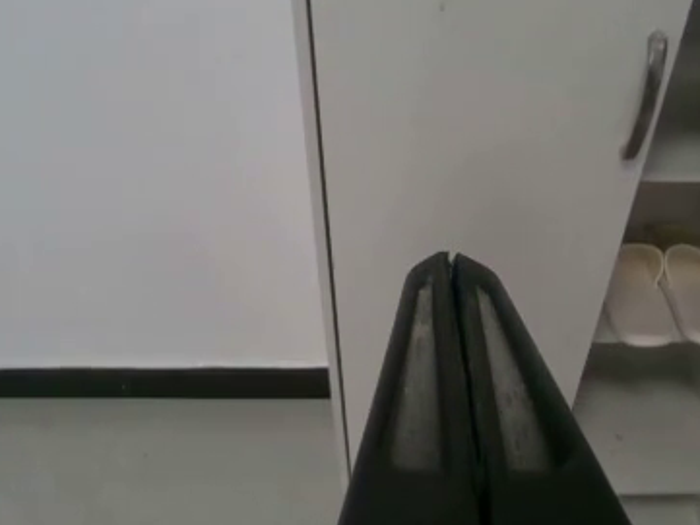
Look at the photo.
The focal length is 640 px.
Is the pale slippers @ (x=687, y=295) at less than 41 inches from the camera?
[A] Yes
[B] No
A
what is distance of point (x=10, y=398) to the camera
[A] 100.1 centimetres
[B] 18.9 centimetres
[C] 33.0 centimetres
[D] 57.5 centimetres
A
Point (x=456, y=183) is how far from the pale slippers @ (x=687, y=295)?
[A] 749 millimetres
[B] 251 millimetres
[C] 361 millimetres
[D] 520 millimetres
C
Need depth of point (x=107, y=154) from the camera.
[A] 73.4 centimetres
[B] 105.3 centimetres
A
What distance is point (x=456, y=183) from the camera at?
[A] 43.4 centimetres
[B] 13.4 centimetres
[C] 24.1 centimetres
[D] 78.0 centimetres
A
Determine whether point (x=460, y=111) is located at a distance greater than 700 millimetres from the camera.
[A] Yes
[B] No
B
